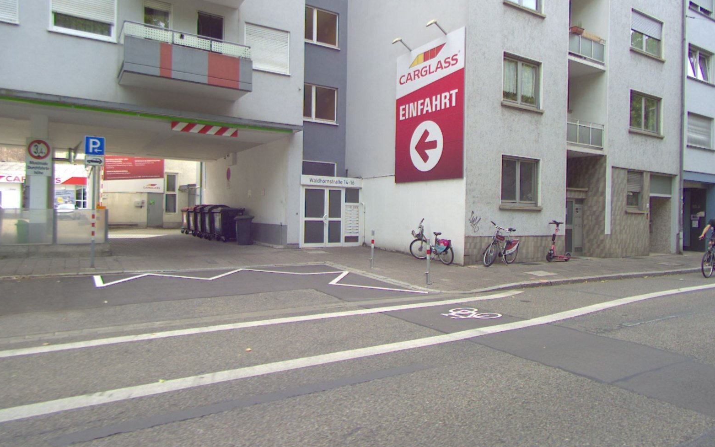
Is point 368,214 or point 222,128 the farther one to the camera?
point 368,214

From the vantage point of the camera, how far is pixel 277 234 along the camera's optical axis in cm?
1548

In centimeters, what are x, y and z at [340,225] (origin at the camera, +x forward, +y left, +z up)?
(1640, 66, -6)

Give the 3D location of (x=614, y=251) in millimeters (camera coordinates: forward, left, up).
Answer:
(16857, -9204, -955)

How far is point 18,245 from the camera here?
35.9 feet

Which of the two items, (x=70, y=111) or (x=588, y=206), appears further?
(x=588, y=206)

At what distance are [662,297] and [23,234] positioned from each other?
571 inches

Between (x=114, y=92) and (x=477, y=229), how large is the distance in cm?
1080

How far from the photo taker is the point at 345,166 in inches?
691

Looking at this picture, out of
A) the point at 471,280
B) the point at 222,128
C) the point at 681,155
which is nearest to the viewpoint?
the point at 471,280

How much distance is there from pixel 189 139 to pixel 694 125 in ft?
70.4

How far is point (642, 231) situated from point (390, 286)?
13668 millimetres

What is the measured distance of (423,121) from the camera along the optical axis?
44.7ft

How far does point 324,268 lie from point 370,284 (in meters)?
2.09

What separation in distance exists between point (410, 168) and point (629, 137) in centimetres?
911

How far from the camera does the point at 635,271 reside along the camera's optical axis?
1300 centimetres

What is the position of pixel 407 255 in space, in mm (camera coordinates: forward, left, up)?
(13342, -1451, -908)

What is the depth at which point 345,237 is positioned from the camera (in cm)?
1661

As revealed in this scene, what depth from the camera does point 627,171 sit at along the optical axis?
694 inches

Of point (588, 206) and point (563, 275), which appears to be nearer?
point (563, 275)

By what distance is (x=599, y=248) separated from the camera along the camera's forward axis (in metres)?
16.4

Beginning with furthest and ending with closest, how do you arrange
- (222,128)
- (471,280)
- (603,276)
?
(222,128)
(603,276)
(471,280)

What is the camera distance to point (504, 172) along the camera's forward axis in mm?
16571
